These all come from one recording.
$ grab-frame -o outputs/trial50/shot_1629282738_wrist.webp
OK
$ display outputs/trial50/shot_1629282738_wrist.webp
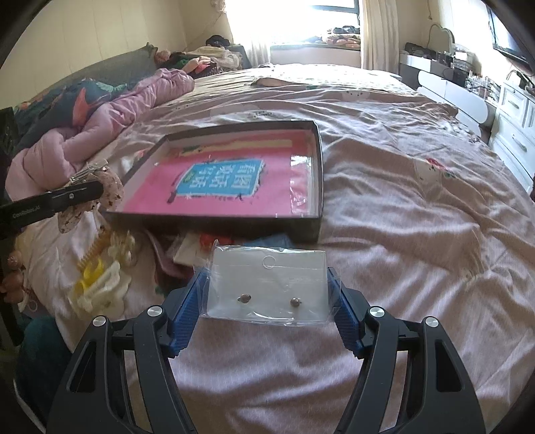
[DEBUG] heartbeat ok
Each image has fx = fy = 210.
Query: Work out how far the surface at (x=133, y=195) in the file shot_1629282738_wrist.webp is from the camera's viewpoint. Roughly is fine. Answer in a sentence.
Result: Measured from the camera, the surface at (x=133, y=195) in the file shot_1629282738_wrist.webp is 30 cm away.
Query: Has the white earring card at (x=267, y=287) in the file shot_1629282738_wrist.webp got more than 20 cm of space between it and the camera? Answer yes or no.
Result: no
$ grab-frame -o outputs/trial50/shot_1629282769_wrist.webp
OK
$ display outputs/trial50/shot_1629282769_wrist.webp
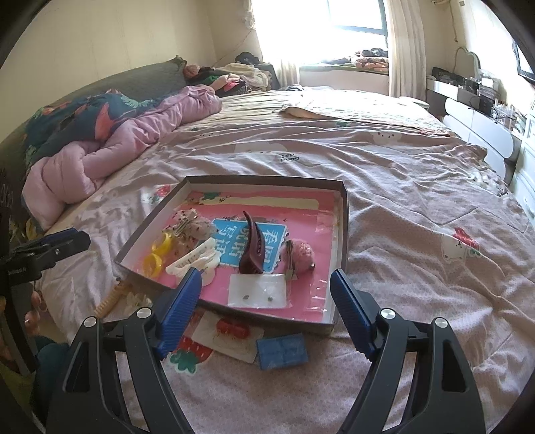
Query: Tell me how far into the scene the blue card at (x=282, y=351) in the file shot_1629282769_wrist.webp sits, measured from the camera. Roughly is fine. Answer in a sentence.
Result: The blue card at (x=282, y=351) in the file shot_1629282769_wrist.webp sits 15 cm from the camera.
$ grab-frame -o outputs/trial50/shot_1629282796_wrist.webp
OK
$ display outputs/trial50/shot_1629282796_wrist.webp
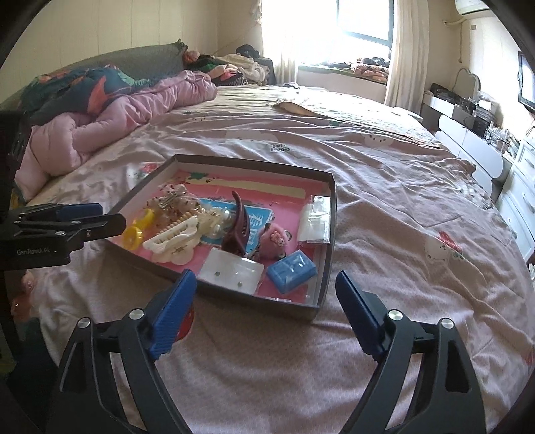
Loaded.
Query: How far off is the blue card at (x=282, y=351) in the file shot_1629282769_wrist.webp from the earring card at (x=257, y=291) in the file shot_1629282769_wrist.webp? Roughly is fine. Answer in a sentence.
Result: The earring card at (x=257, y=291) in the file shot_1629282769_wrist.webp and the blue card at (x=282, y=351) in the file shot_1629282769_wrist.webp sit about 8 cm from each other.
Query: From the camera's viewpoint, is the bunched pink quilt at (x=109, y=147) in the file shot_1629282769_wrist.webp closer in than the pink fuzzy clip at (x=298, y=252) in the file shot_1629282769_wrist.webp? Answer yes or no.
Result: no
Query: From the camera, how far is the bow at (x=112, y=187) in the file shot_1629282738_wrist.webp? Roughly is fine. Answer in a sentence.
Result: The camera is separated from the bow at (x=112, y=187) in the file shot_1629282738_wrist.webp by 16 cm.
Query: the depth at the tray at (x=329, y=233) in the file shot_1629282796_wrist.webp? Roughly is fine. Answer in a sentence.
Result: From where the picture was taken, the tray at (x=329, y=233) in the file shot_1629282796_wrist.webp is about 23 cm away.
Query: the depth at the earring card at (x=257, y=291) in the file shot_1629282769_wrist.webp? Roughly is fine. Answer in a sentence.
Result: Seen from the camera, the earring card at (x=257, y=291) in the file shot_1629282769_wrist.webp lies at a depth of 21 cm.
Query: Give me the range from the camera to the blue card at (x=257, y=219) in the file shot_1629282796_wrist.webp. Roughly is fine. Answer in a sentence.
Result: Measured from the camera, the blue card at (x=257, y=219) in the file shot_1629282796_wrist.webp is 28 cm away.
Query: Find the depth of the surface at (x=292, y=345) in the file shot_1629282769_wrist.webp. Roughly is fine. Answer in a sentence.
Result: Measured from the camera, the surface at (x=292, y=345) in the file shot_1629282769_wrist.webp is 15 cm away.
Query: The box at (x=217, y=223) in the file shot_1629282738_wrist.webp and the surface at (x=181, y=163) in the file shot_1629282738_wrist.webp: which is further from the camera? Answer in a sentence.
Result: Measured from the camera, the farther of the box at (x=217, y=223) in the file shot_1629282738_wrist.webp and the surface at (x=181, y=163) in the file shot_1629282738_wrist.webp is the surface at (x=181, y=163) in the file shot_1629282738_wrist.webp.
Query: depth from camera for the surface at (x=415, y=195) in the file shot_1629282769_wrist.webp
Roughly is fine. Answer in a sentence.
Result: Relative to the camera, the surface at (x=415, y=195) in the file shot_1629282769_wrist.webp sits at a depth of 29 cm.
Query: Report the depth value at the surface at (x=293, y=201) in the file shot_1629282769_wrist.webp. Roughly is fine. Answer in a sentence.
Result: From where the picture was taken, the surface at (x=293, y=201) in the file shot_1629282769_wrist.webp is about 34 cm away.
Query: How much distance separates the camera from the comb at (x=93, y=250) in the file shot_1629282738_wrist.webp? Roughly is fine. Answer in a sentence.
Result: The comb at (x=93, y=250) in the file shot_1629282738_wrist.webp has a depth from the camera of 21 cm.
